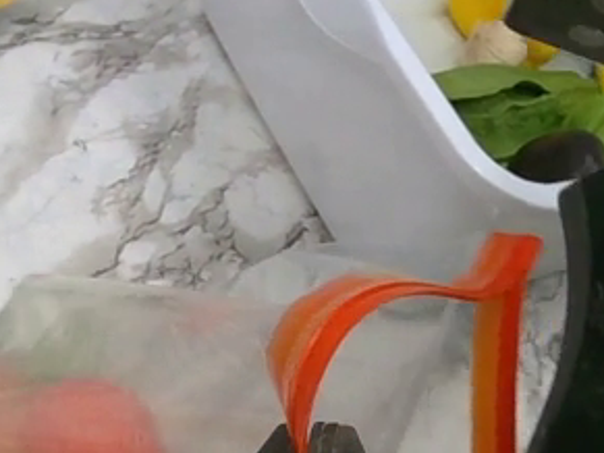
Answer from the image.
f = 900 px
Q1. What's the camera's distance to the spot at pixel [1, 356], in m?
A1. 0.40 meters

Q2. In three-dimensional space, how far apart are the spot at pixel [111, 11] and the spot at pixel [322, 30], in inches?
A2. 7 inches

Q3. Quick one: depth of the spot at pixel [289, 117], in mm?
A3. 524 millimeters

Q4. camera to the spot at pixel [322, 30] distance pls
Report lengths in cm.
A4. 46 centimeters

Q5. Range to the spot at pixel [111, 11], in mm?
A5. 575 millimeters

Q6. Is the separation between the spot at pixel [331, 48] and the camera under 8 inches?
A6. no

